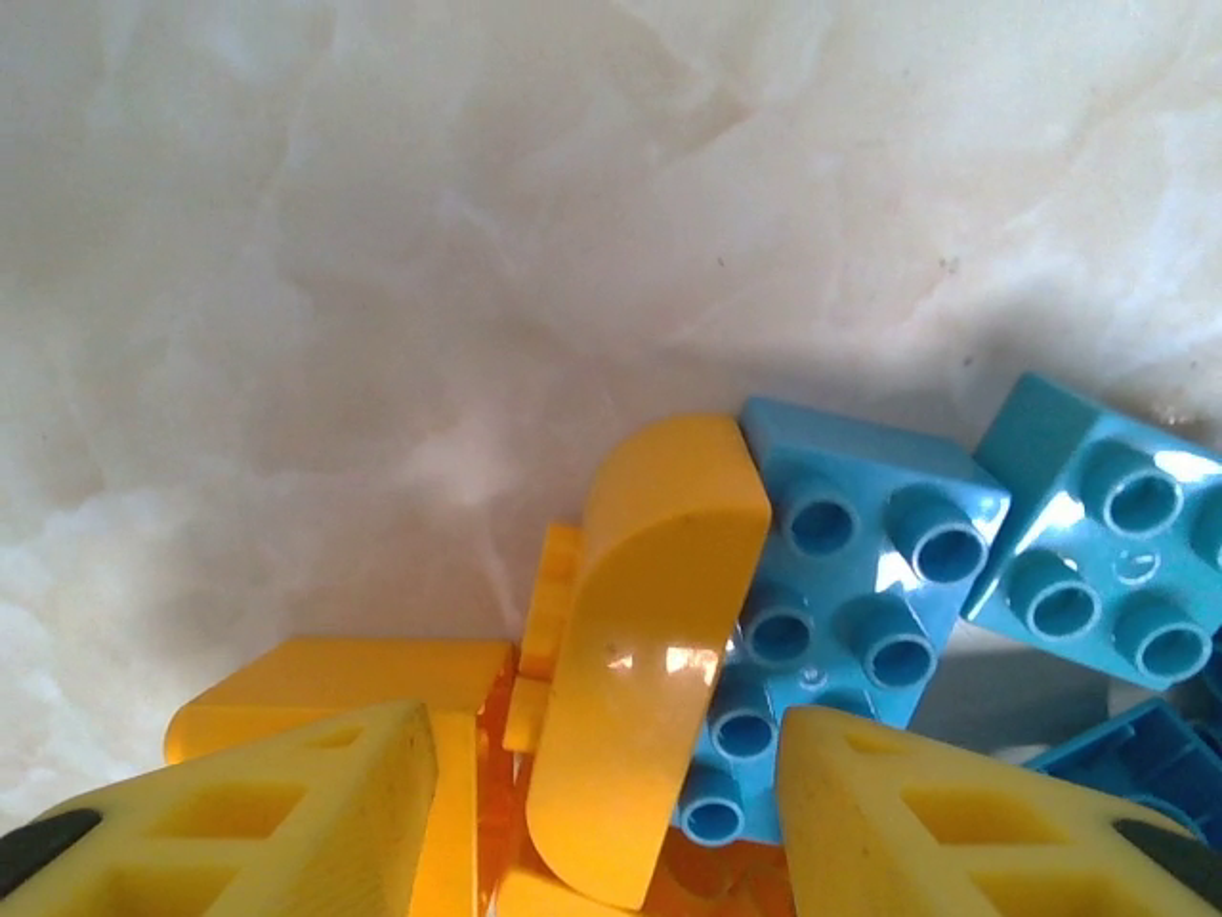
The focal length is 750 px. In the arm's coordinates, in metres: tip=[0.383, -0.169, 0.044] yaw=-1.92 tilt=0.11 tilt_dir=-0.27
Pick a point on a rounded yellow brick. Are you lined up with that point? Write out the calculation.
Rounded yellow brick: at (640, 631)
Where the gripper would land: (604, 739)
Offset right in the picture: about 0.004 m
Offset up in the picture: about 0.016 m
Picture right, in the arm's axes = (cos(yaw), sin(yaw)) = (cos(-1.92), sin(-1.92)) = (-0.342, -0.940)
Picture up, in the arm's axes = (-sin(yaw), cos(yaw)) = (0.940, -0.342)
Move = offset right * picture right + offset up * picture up = 0.004 * (-0.342, -0.940) + 0.016 * (0.940, -0.342) = (0.014, -0.009) m
Goal = tip + move = (0.383, -0.169) + (0.014, -0.009) = (0.397, -0.178) m
Length of the move = sqrt(0.014^2 + (-0.009)^2) = 0.017 m
Lined up (within 0.02 m)? 0.017 < 0.02, so yes
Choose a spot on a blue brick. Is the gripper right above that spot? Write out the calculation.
Blue brick: at (850, 574)
Where the gripper would land: (604, 739)
Offset right in the picture: about 0.030 m
Offset up in the picture: about 0.019 m
Picture right, in the arm's axes = (cos(yaw), sin(yaw)) = (cos(-1.92), sin(-1.92)) = (-0.342, -0.940)
Picture up, in the arm's axes = (-sin(yaw), cos(yaw)) = (0.940, -0.342)
Move = offset right * picture right + offset up * picture up = 0.030 * (-0.342, -0.940) + 0.019 * (0.940, -0.342) = (0.008, -0.035) m
Goal = tip + move = (0.383, -0.169) + (0.008, -0.035) = (0.391, -0.204) m
Length of the move = sqrt(0.008^2 + (-0.035)^2) = 0.036 m
Lined up (within 0.02 m)? 0.036 >= 0.02, so no
